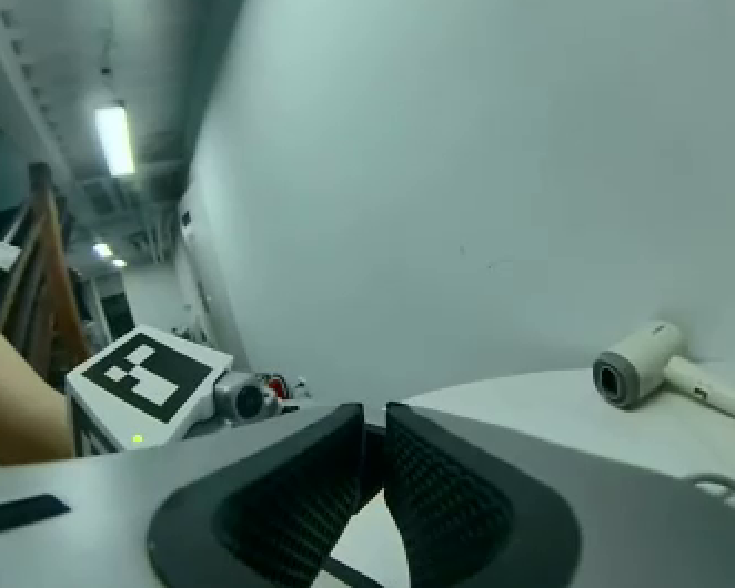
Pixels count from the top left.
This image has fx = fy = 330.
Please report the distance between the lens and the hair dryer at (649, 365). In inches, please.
12.9 in

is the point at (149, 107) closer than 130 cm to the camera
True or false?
false

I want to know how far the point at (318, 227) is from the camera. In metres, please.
1.046 m

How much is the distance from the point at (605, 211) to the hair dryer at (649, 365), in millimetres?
205 mm

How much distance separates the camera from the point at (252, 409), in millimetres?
179 mm

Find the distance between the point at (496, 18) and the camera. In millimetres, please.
382 mm

